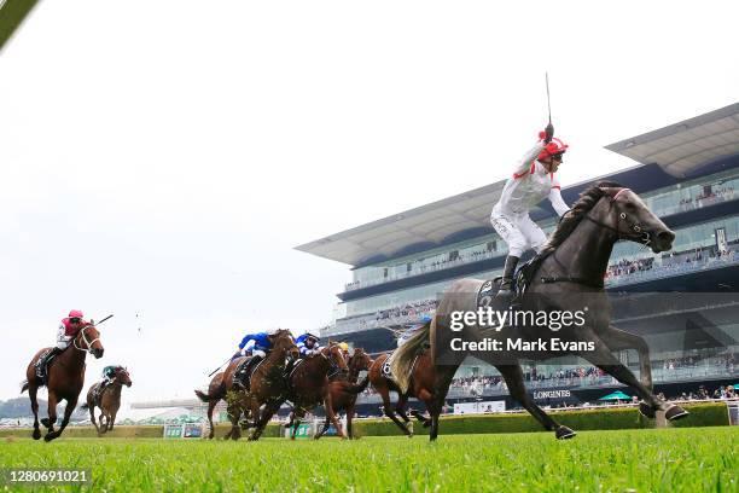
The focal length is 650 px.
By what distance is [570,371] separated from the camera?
140ft

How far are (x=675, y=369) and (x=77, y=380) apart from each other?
116 ft

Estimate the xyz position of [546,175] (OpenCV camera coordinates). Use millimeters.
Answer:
(2082, -831, 7617)

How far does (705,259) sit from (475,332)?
38.4m

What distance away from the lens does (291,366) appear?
44.5 ft

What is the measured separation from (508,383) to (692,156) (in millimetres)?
44251

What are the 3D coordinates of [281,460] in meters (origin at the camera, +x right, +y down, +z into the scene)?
(-0.56, 1.36, 4.12)

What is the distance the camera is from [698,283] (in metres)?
43.0

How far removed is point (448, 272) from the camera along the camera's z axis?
207 ft

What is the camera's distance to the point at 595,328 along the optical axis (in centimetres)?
623

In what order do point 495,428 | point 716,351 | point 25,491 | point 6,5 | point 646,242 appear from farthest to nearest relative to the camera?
point 716,351, point 495,428, point 646,242, point 6,5, point 25,491

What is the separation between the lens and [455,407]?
126 feet

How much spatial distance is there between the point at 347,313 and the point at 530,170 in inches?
2677

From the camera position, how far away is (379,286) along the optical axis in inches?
2776

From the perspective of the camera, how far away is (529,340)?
6.93 metres

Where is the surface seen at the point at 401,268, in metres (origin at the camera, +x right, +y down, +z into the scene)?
(3.41, 2.38, 69.06)

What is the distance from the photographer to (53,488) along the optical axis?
2375 millimetres

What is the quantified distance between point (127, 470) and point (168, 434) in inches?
1309

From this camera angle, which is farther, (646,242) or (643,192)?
(643,192)

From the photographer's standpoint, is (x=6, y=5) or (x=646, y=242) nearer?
(x=6, y=5)

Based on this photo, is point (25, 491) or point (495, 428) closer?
point (25, 491)

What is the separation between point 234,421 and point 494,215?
28.3 ft

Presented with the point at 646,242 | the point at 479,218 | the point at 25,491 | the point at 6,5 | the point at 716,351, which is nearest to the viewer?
the point at 25,491
